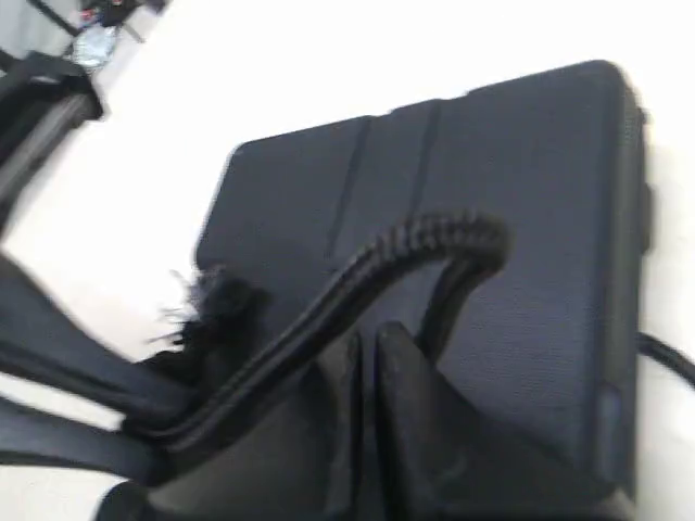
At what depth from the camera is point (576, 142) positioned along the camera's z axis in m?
0.192

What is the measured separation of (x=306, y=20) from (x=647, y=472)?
41.0 centimetres

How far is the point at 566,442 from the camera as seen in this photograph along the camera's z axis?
151mm

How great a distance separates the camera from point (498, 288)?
18.3 cm

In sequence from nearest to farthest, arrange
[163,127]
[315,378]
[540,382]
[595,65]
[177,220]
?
[315,378] < [540,382] < [595,65] < [177,220] < [163,127]

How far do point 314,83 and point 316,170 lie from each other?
0.562 feet

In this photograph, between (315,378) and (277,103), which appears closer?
(315,378)

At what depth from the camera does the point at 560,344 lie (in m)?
0.164

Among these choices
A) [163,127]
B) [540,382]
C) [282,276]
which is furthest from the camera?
[163,127]

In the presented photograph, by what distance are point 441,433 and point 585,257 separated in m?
0.121

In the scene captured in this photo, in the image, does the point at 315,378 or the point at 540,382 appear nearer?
the point at 315,378

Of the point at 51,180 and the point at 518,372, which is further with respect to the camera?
the point at 51,180

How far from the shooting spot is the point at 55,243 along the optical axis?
53.3 centimetres

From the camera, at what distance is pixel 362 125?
25.9cm

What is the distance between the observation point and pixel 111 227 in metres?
0.483

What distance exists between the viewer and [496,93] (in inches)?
8.62

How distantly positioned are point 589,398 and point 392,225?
9.7cm

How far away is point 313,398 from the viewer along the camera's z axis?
0.088 meters

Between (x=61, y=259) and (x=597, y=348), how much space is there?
490mm

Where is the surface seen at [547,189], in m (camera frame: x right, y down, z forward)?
(0.071, -0.018, 0.190)

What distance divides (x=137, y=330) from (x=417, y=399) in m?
0.345

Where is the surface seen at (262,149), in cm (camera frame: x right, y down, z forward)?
(-4.7, -5.0, 29.8)

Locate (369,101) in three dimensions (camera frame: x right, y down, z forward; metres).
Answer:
(0.016, -0.093, 0.362)
